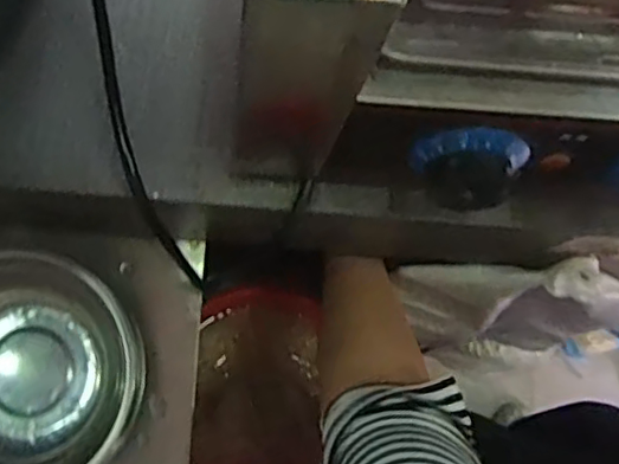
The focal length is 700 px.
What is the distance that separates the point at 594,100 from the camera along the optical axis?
0.345m

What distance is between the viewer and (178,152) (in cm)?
42.5

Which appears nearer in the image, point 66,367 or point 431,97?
point 431,97

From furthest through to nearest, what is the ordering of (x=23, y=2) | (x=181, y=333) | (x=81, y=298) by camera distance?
(x=181, y=333)
(x=81, y=298)
(x=23, y=2)

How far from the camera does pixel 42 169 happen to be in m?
0.409

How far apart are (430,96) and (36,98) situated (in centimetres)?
23.9

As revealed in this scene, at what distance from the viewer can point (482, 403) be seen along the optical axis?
126.8 centimetres

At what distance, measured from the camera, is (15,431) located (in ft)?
1.572

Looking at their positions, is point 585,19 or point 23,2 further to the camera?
point 23,2

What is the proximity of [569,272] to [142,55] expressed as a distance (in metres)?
0.321

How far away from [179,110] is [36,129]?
89mm

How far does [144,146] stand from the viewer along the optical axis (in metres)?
0.415

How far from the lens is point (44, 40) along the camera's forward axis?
420 mm

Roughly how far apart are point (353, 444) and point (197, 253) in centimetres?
21.0

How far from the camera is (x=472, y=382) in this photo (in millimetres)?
1263

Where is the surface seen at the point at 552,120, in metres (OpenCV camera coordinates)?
(0.114, -0.055, 0.353)

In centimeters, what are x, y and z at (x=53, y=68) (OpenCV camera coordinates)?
(-16.3, -10.4, 42.3)

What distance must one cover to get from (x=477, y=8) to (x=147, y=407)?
35.1 centimetres

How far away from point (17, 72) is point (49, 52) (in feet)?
0.083

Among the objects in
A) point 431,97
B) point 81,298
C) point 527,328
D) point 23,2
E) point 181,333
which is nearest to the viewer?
point 431,97

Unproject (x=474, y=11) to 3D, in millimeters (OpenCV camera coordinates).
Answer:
(77, -106, 342)

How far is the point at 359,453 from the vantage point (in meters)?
0.389
